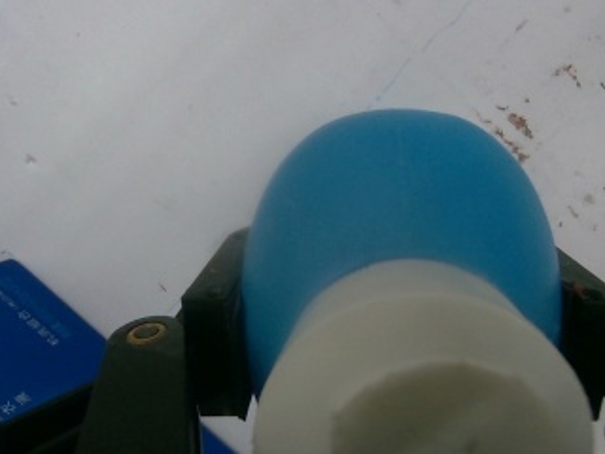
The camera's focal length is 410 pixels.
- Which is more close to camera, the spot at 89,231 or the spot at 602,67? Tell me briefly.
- Looks like the spot at 602,67.
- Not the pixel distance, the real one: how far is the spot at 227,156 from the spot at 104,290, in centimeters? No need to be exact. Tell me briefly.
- ~10 centimetres
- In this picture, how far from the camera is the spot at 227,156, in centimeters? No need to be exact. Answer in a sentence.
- The spot at 227,156 sits about 21 centimetres away.
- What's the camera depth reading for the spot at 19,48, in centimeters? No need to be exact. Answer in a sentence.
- I'd estimate 21 centimetres.
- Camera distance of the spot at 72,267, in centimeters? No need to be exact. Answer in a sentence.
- I'd estimate 23 centimetres.
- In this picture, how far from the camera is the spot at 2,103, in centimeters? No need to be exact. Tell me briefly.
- 22 centimetres, roughly.
